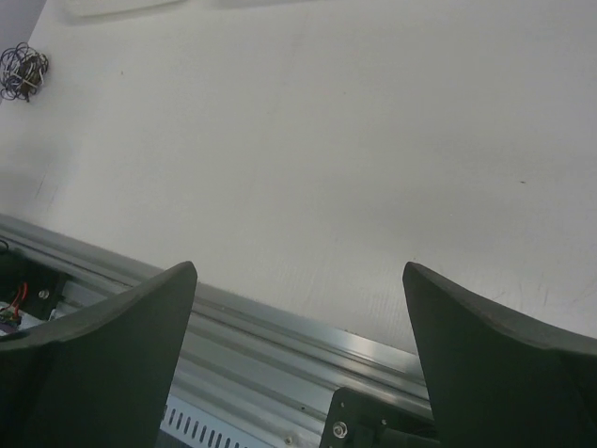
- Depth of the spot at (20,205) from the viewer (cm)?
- About 60.3 cm from the camera.
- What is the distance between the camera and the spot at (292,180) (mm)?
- 433 mm or so.
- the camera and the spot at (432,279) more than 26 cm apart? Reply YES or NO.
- NO.
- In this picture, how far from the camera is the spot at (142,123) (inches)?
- Around 21.4 in.
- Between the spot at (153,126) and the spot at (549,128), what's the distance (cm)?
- They're about 48.5 cm apart.
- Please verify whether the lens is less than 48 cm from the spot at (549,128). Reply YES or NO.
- YES.
